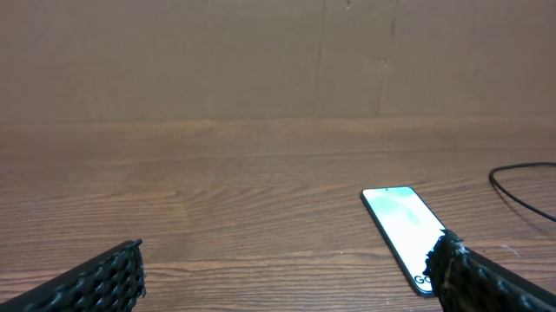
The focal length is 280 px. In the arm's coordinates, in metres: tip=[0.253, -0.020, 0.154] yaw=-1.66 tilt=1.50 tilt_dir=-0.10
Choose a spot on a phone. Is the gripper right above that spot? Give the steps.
Phone: pixel (410, 226)
Spot straight below the gripper: below the image
Gap right in the image ≈ 0.163 m
Gap up in the image ≈ 0.178 m
Image right, in the arm's axes = (cos(yaw), sin(yaw)) = (cos(-1.66), sin(-1.66)) = (-0.089, -0.996)
Image up, in the arm's axes = (-sin(yaw), cos(yaw)) = (0.996, -0.089)
Move = gap right · image right + gap up · image up = 0.163 · (-0.089, -0.996) + 0.178 · (0.996, -0.089) = (0.163, -0.178) m
Target = tip + move = (0.253, -0.020) + (0.163, -0.178) = (0.416, -0.198) m
Length of the move = √(0.163² + (-0.178)²) = 0.241 m
Lined up (within 0.02 m)? 0.241 ≥ 0.02, so no
